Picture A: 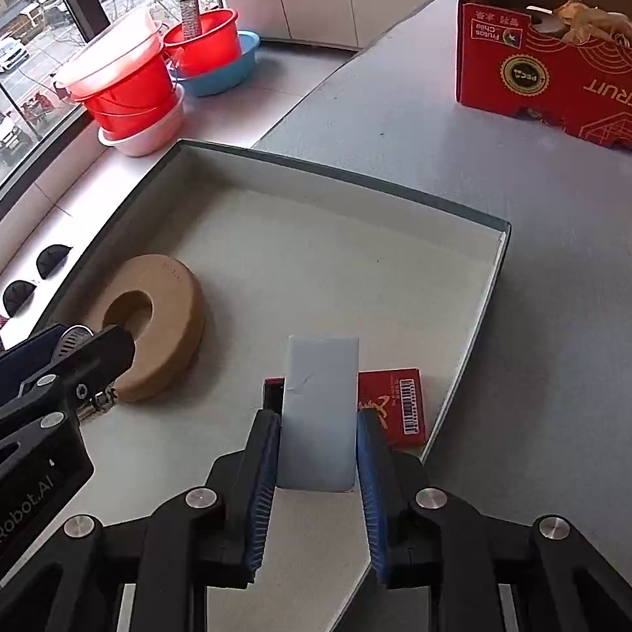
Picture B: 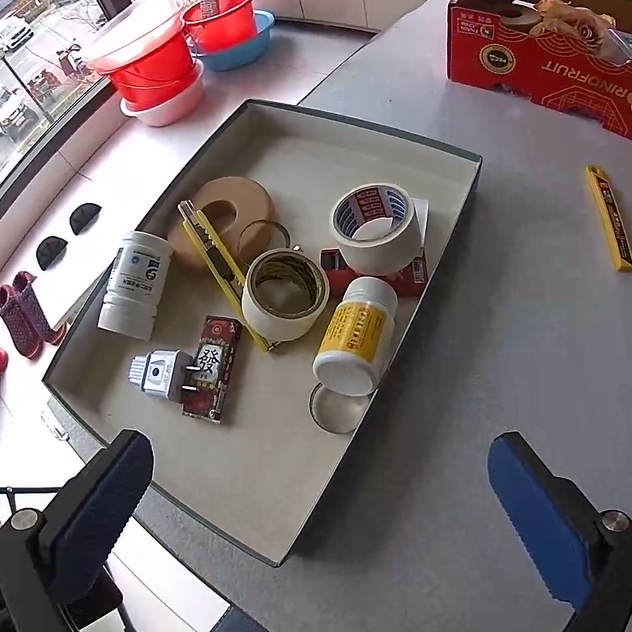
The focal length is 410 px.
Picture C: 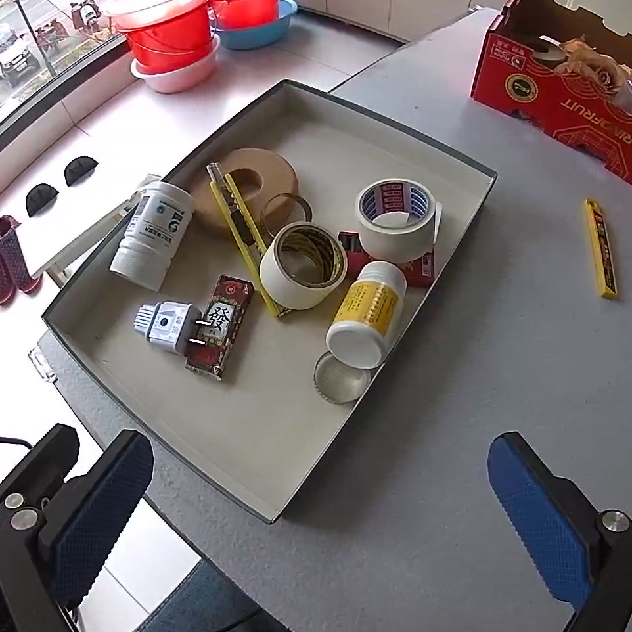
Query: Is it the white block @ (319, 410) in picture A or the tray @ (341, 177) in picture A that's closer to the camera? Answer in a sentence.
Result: It looks like the white block is nearer.
